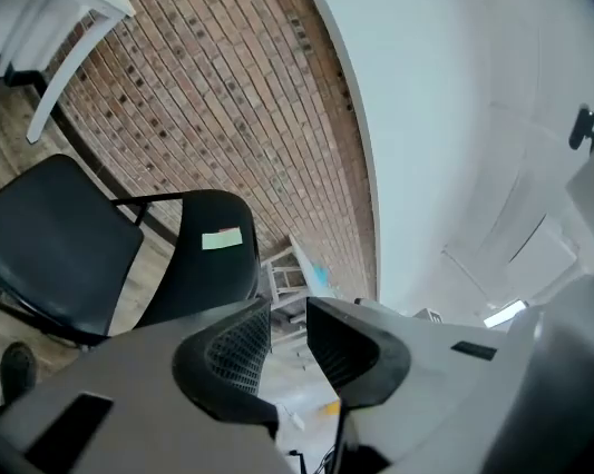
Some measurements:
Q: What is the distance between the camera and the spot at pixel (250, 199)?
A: 0.964 meters
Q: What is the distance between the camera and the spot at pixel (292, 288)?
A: 1.066 meters
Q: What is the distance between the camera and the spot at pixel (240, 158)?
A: 0.782 meters
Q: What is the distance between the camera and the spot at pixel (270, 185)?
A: 0.941 meters
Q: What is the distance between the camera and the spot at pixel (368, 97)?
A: 0.614 meters
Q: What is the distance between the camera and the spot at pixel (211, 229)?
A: 0.320 meters
